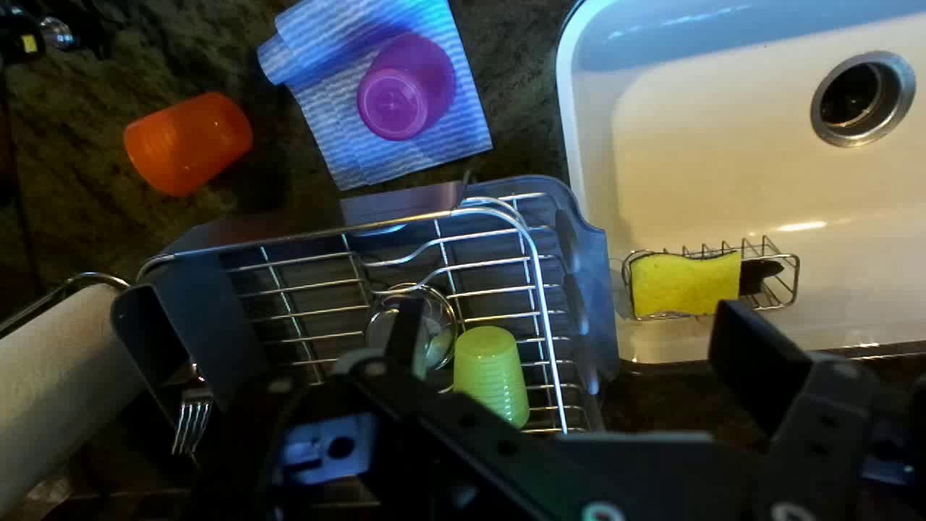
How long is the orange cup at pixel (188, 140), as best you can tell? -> 101 millimetres.
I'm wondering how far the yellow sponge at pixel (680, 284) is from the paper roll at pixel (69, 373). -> 638 millimetres.
